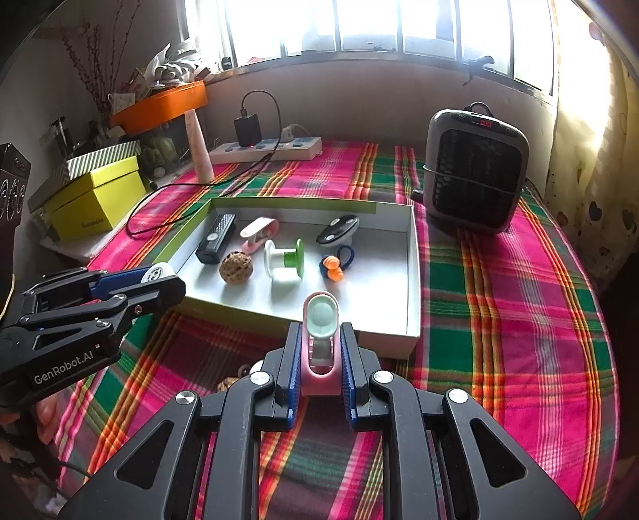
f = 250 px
How far should the jaws open to grab the pink clip at 320,322?
a: 3.2cm
b: 1.7cm
b
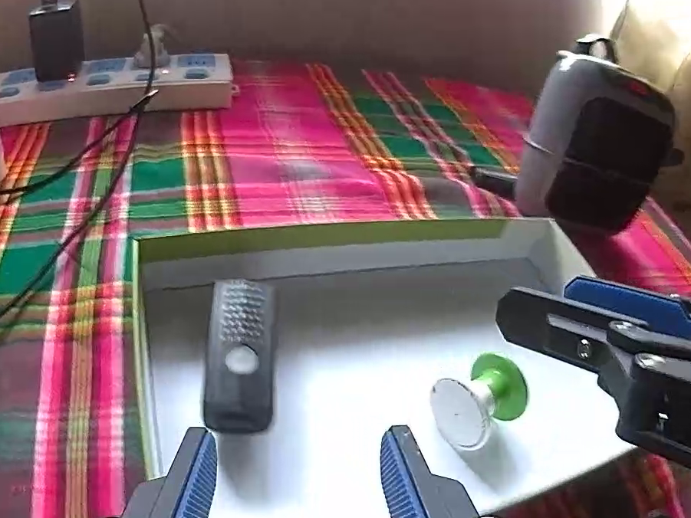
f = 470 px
How far should the jaws open to grab the remote?
a: 5.8cm
b: 3.9cm
c: 2.6cm
c
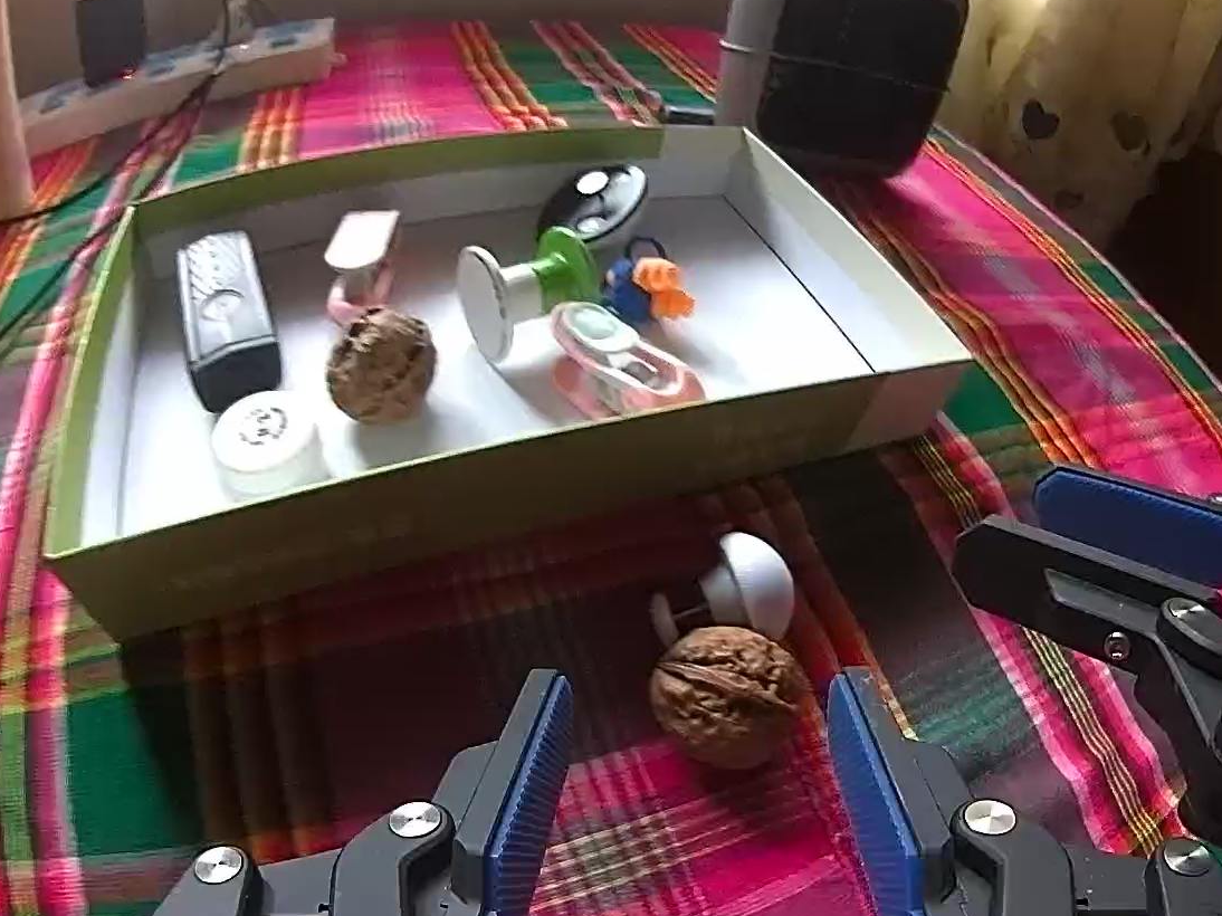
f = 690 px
How far should the jaws open to grab the brown nut at 727,690?
a: 6.2cm
b: 2.9cm
b
